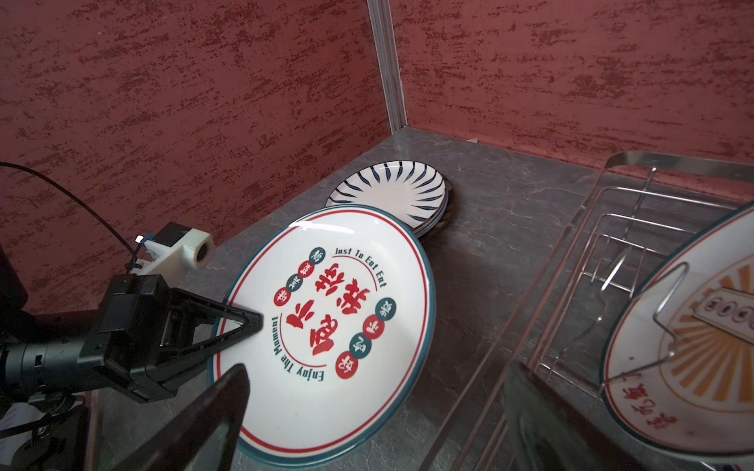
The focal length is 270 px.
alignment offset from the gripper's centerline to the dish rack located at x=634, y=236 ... 31.8 centimeters right, 6.3 centimeters down
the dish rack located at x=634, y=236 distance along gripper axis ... 21.4 centimeters
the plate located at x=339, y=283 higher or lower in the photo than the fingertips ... higher
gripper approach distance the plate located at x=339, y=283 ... 13.8 centimeters
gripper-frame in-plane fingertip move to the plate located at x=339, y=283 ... 2.9 centimeters left, 6.6 centimeters down
